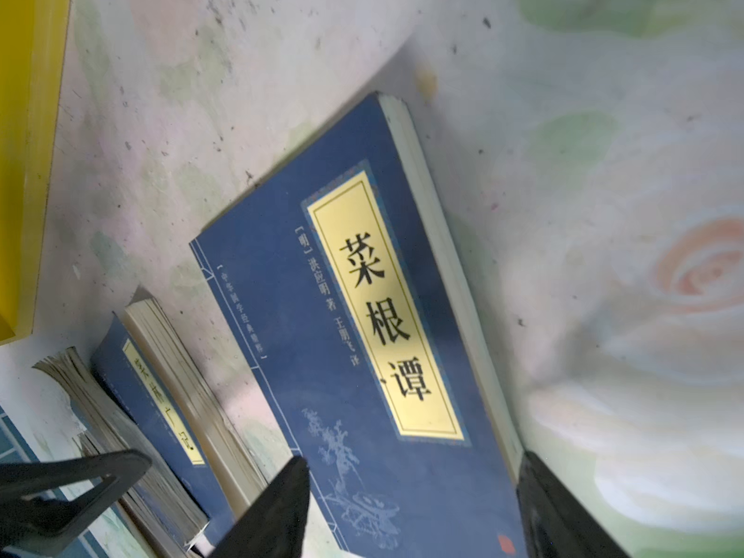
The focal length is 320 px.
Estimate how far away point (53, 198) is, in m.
0.23
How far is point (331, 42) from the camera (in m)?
0.11
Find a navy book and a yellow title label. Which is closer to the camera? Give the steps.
Navy book: at (124, 371), depth ≈ 23.9 cm
Yellow title label: at (349, 224), depth ≈ 10.5 cm
Depths: 10.5 < 23.9
Closer: yellow title label
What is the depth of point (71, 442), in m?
0.42
